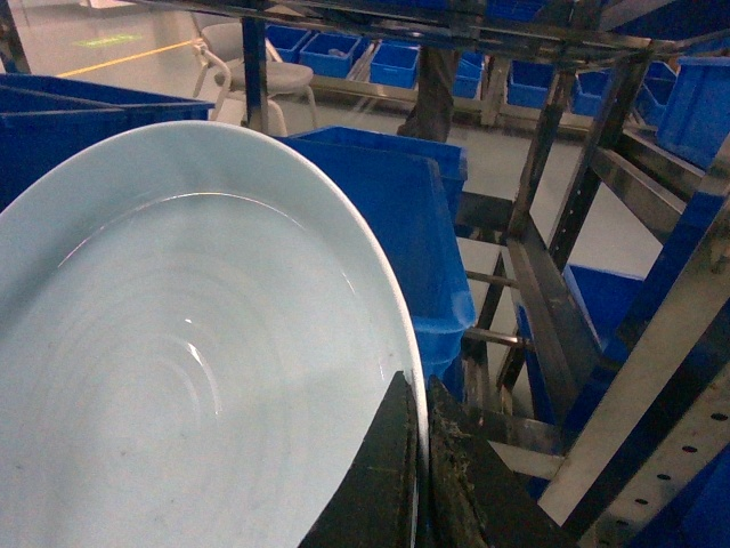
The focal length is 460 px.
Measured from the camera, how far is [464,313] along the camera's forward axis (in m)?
0.291

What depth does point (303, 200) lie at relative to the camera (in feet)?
0.379

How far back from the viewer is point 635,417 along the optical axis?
388mm

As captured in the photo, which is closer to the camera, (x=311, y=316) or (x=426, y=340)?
(x=311, y=316)

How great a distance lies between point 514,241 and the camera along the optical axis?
1.058 meters

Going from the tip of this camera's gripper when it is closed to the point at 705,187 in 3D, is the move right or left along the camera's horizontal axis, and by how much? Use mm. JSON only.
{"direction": "right", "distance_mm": 213}

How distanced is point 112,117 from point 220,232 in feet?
2.646

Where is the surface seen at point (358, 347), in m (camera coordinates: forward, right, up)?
(0.111, -0.003, -0.016)

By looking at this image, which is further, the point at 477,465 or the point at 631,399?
the point at 631,399

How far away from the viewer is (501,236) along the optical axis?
3.619 feet

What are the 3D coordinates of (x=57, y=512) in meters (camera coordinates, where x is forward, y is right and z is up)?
(0.126, -0.086, -0.063)

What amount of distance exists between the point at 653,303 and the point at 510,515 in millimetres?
339

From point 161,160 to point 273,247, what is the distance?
0.043 meters

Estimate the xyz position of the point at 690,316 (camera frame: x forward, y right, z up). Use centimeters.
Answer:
(32.2, 22.6, -2.4)

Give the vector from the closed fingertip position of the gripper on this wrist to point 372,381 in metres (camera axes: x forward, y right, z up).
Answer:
(0.006, -0.009, 0.000)

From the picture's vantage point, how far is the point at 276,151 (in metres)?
0.112

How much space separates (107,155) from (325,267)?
0.075m

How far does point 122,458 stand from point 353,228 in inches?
3.69

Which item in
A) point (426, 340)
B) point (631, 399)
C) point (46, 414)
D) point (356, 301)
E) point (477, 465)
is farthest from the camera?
point (631, 399)

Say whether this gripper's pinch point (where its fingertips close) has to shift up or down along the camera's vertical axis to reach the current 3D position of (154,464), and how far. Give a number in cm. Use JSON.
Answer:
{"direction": "down", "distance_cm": 2.6}

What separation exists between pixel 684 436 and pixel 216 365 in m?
0.446

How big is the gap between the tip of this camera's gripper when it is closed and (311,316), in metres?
0.034

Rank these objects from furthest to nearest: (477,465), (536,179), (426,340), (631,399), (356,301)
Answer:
(536,179), (631,399), (426,340), (356,301), (477,465)

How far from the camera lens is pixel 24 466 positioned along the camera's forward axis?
5.19 inches

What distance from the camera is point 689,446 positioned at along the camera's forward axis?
0.416 m

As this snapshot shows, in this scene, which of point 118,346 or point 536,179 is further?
point 536,179

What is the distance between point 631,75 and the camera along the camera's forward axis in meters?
0.843
